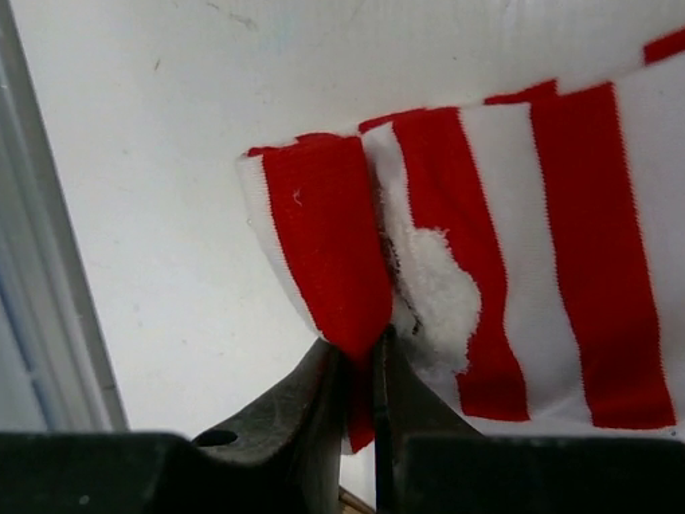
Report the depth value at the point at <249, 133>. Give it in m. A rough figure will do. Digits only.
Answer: 0.16
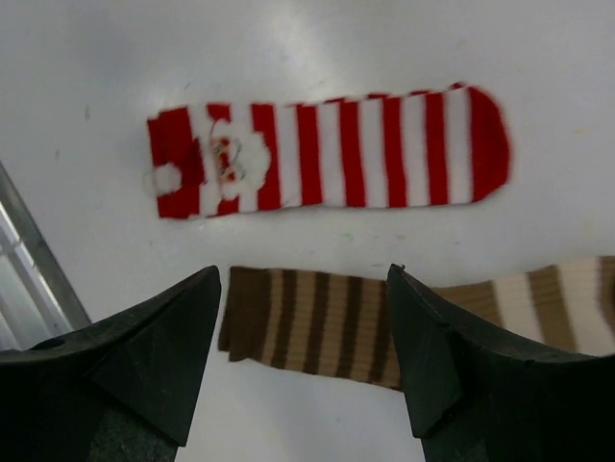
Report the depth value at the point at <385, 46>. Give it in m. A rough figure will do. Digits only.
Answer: 0.28
